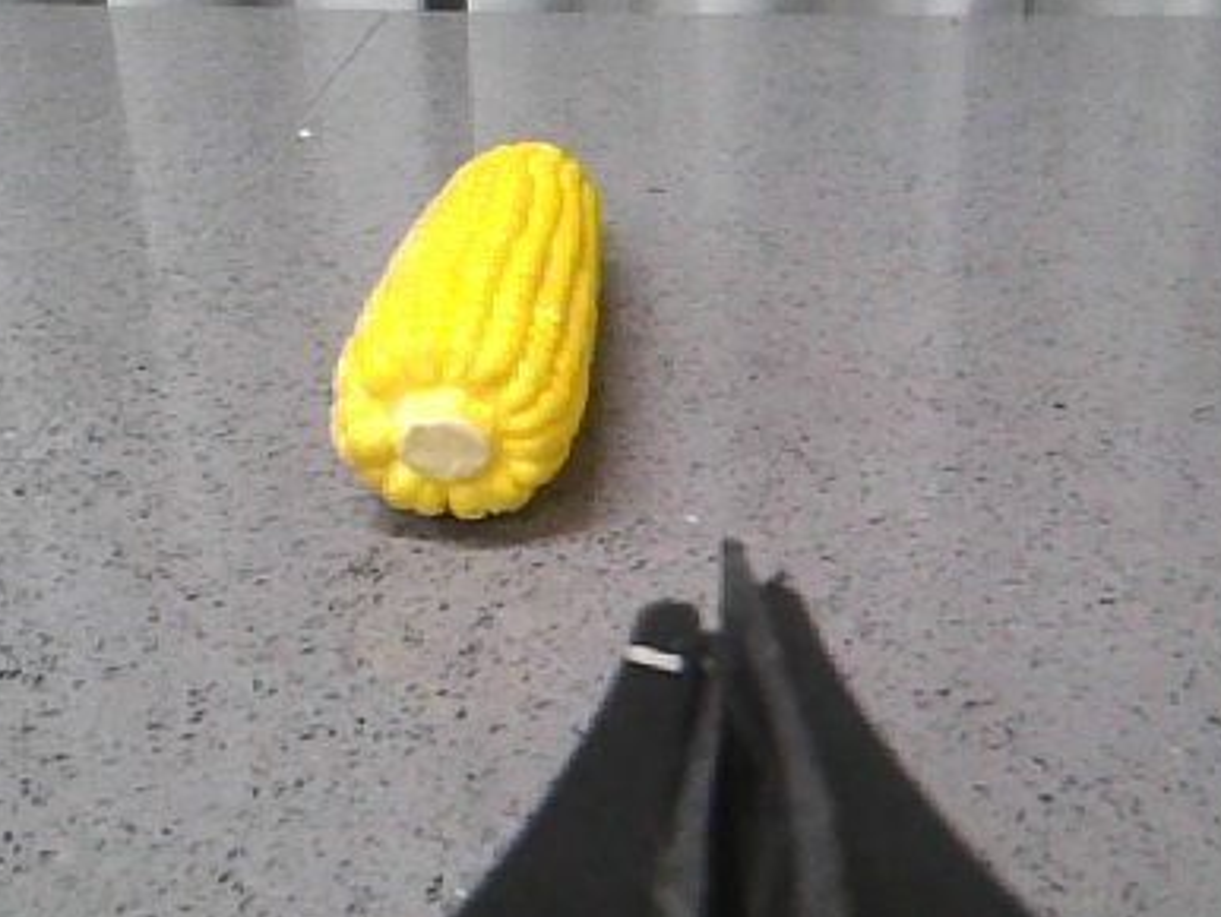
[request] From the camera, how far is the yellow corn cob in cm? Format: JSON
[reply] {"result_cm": 30.2}
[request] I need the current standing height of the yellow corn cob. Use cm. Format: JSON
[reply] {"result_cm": 4.3}
